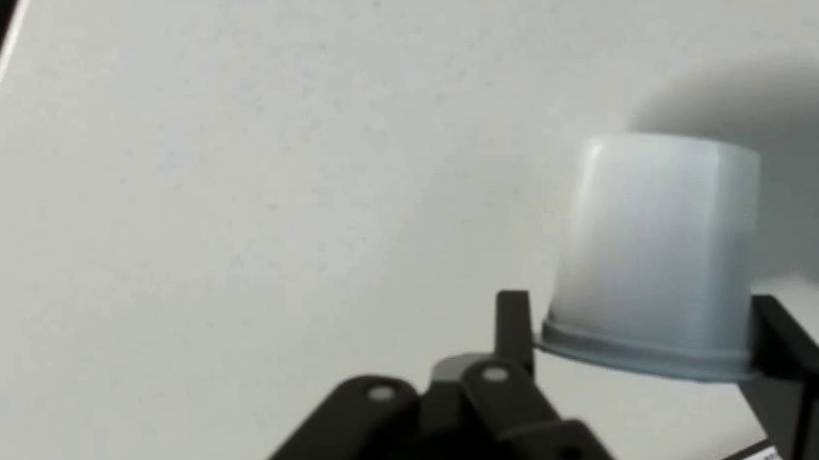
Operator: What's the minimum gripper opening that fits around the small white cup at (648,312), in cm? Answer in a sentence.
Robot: The small white cup at (648,312) is roughly 3.8 centimeters across.
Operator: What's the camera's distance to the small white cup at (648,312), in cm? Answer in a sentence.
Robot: Along the camera's viewing axis, the small white cup at (648,312) is 14.4 centimeters out.
